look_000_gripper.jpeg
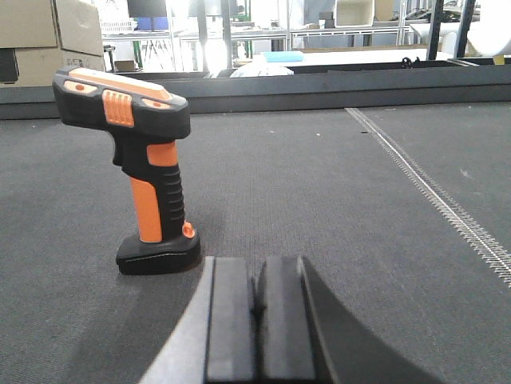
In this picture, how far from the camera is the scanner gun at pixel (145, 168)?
34 cm

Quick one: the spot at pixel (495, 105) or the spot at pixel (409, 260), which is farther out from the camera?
the spot at pixel (495, 105)

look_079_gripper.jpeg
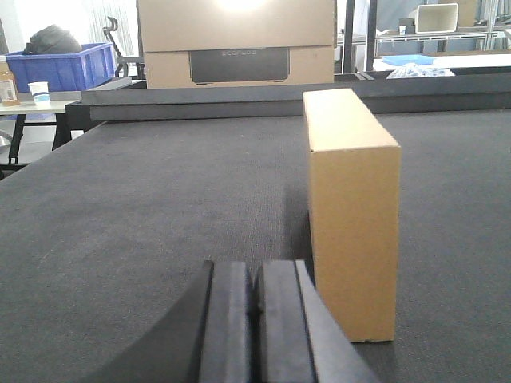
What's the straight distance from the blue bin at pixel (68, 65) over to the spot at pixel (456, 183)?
149 cm

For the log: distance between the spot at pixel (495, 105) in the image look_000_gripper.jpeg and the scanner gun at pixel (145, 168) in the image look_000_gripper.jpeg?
88 cm

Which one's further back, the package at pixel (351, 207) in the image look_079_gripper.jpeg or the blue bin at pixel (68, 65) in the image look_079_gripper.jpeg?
the blue bin

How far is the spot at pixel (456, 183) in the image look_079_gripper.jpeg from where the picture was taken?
55 cm

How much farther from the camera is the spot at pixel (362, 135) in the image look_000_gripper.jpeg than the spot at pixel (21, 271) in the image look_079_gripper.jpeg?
35 cm

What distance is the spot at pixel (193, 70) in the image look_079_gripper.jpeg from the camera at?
98 cm

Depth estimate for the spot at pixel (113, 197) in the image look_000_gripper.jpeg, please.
53 cm

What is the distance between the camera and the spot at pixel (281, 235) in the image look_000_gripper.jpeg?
42 cm

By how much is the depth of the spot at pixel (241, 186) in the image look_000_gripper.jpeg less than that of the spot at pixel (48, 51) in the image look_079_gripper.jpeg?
104 cm

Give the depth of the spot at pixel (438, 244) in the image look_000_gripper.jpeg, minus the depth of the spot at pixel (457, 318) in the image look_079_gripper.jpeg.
10 cm

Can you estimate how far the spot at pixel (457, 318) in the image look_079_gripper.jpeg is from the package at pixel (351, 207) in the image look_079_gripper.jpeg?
14 cm

